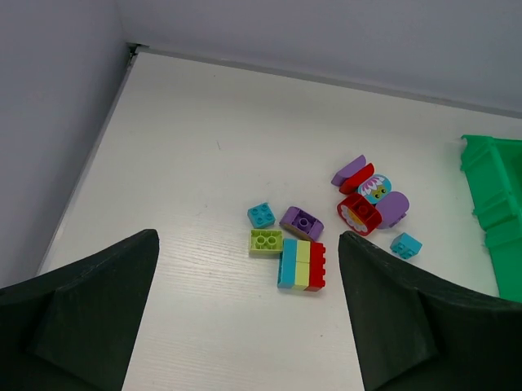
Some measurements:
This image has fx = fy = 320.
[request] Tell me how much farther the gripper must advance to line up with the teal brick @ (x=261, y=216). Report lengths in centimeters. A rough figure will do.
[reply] 20
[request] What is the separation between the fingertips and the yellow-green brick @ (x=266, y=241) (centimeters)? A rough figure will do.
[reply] 31
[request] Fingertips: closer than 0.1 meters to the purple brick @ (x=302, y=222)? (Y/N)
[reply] N
